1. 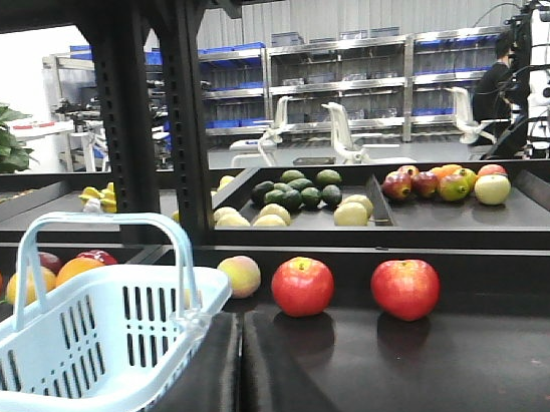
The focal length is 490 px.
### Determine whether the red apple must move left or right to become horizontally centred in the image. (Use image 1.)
left

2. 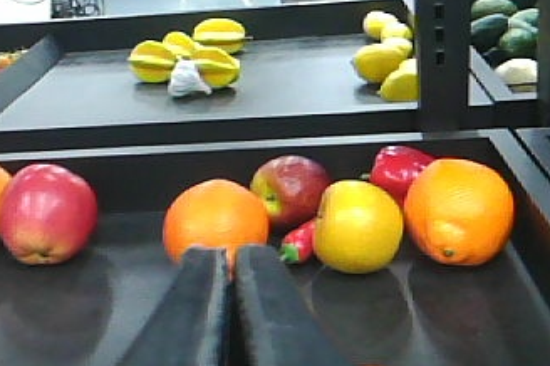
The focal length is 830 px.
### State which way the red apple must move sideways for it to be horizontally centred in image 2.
right

